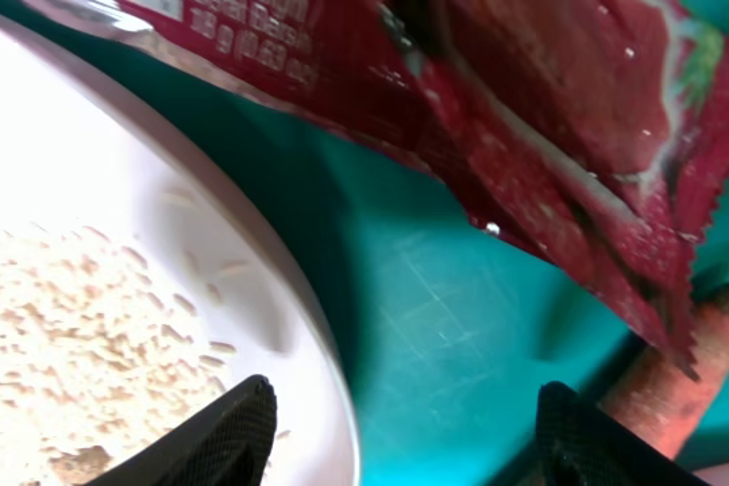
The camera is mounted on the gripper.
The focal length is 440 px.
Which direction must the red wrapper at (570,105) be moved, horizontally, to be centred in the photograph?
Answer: left
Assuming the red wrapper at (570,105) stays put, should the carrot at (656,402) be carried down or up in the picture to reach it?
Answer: up
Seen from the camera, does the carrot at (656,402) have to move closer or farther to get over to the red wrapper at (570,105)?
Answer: closer
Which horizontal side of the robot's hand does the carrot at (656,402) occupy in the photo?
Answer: right
